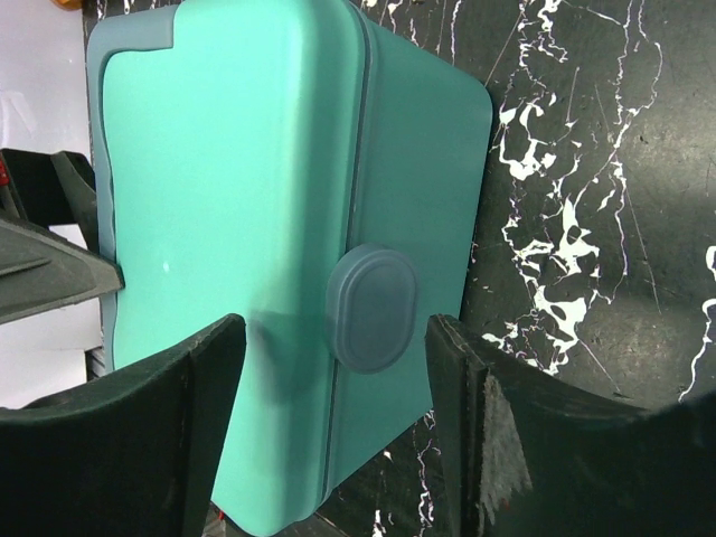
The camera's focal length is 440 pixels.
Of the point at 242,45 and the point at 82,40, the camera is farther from the point at 82,40.
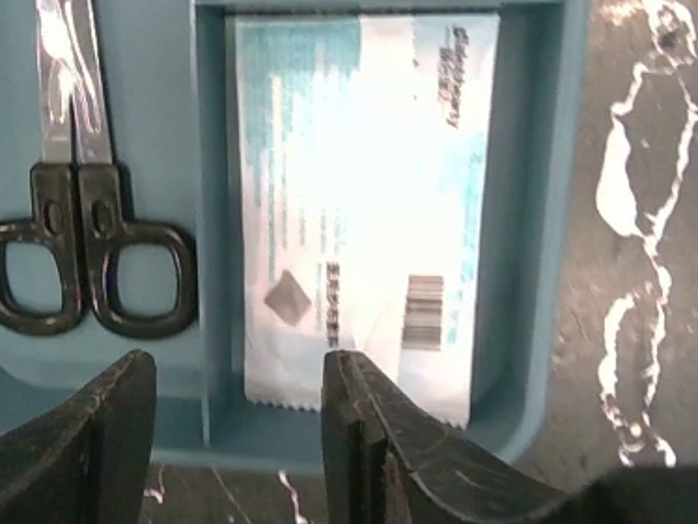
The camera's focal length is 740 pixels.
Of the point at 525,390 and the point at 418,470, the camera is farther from the point at 525,390.
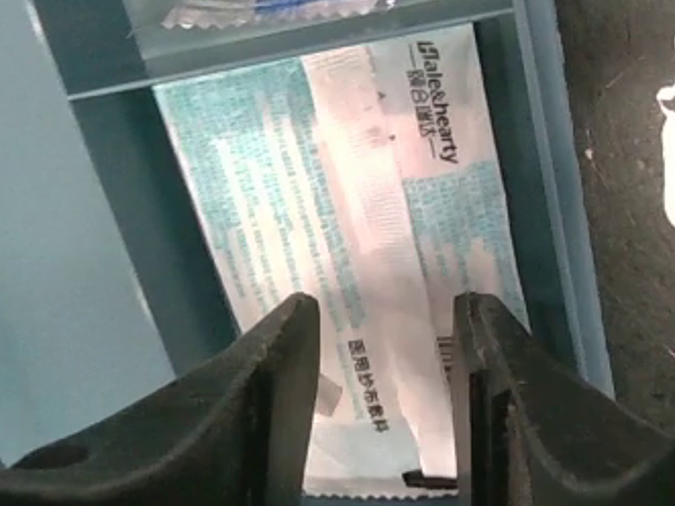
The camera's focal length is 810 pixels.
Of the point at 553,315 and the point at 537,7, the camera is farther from the point at 553,315.
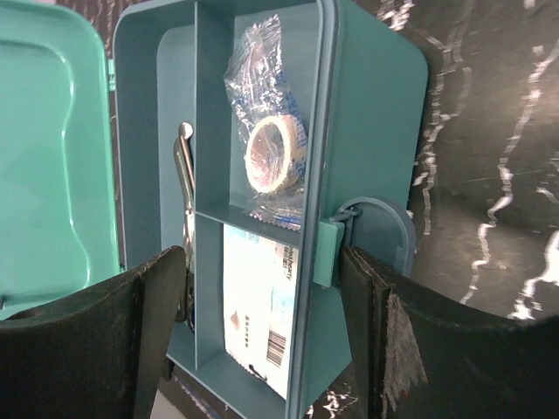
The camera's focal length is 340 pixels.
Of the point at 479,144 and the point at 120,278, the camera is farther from the point at 479,144.
